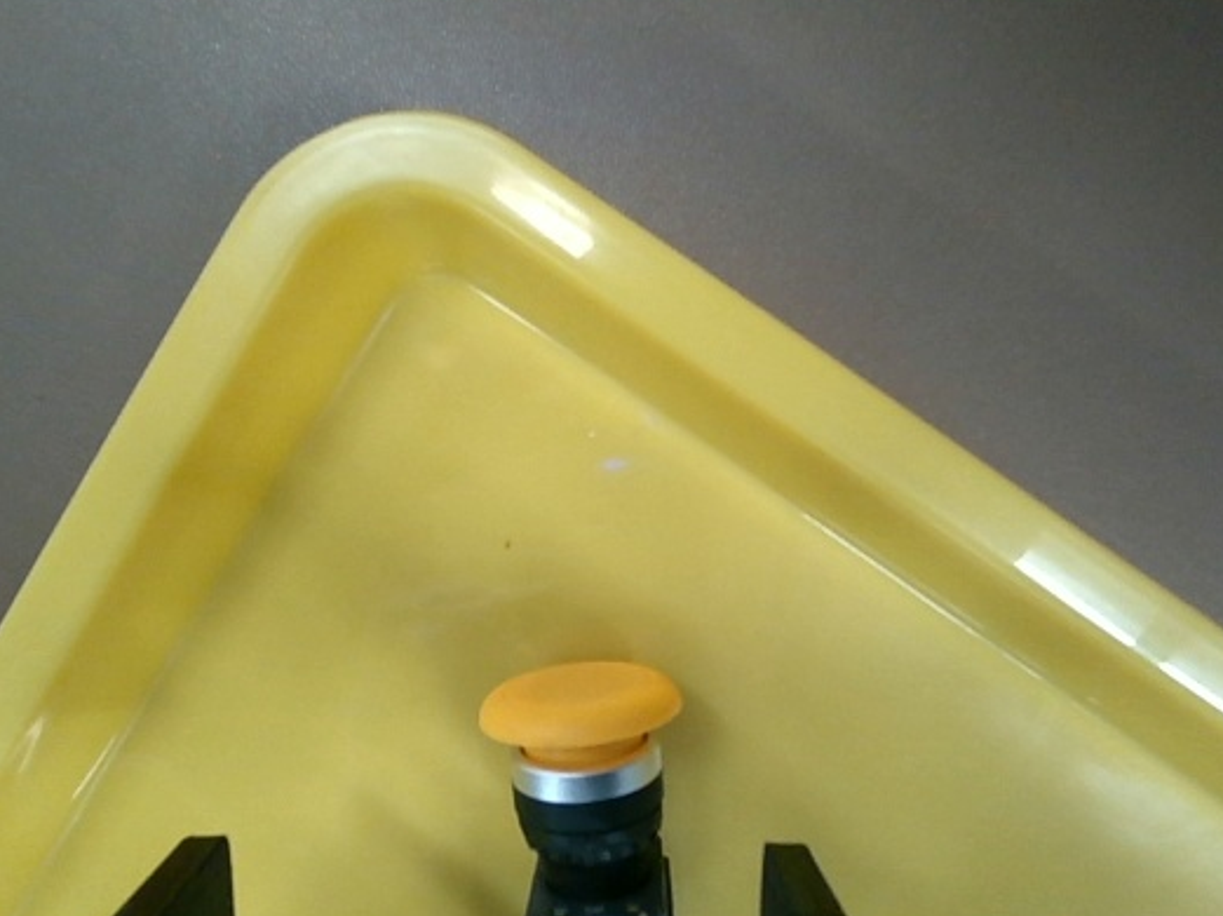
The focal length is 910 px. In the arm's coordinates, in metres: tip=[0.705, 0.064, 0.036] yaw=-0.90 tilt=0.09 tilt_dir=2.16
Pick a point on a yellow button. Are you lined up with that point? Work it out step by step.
Yellow button: pixel (576, 715)
Where the gripper would land: (512, 836)
Gap right in the picture ≈ 0.013 m
Gap up in the picture ≈ 0.025 m
Picture right, in the arm's axes = (cos(yaw), sin(yaw)) = (cos(-0.90), sin(-0.90)) = (0.622, -0.783)
Picture up, in the arm's axes = (-sin(yaw), cos(yaw)) = (0.783, 0.622)
Move = gap right × picture right + gap up × picture up = 0.013 × (0.622, -0.783) + 0.025 × (0.783, 0.622) = (0.028, 0.005) m
Goal = tip + move = (0.705, 0.064) + (0.028, 0.005) = (0.733, 0.069) m
Length of the move = √(0.028² + 0.005²) = 0.028 m
Lined up (within 0.02 m)? 0.028 ≥ 0.02, so no
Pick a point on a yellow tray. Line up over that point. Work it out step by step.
Yellow tray: pixel (447, 440)
Where the gripper would land: (512, 836)
Gap right in the picture ≈ -0.015 m
Gap up in the picture ≈ 0.076 m
Picture right, in the arm's axes = (cos(yaw), sin(yaw)) = (cos(-0.90), sin(-0.90)) = (0.622, -0.783)
Picture up, in the arm's axes = (-sin(yaw), cos(yaw)) = (0.783, 0.622)
Move = gap right × picture right + gap up × picture up = -0.015 × (0.622, -0.783) + 0.076 × (0.783, 0.622) = (0.050, 0.059) m
Goal = tip + move = (0.705, 0.064) + (0.050, 0.059) = (0.755, 0.123) m
Length of the move = √(0.050² + 0.059²) = 0.077 m
Already lined up (within 0.02 m)? 0.077 ≥ 0.02, so no
